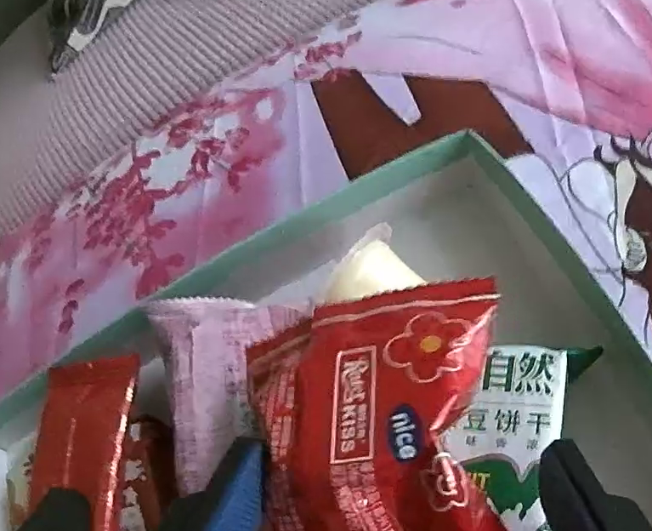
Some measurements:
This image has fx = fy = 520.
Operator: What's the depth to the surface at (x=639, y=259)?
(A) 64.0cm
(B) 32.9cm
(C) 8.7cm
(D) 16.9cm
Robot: D
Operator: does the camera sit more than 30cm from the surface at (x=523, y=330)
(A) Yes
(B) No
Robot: B
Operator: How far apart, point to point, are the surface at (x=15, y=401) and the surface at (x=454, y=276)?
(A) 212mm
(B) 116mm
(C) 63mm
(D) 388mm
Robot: A
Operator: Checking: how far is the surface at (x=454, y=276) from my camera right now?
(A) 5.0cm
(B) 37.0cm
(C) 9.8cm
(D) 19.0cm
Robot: D
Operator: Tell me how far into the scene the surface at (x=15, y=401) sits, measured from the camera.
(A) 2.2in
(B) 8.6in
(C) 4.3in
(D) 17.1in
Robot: B
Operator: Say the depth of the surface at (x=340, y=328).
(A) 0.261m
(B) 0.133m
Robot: B
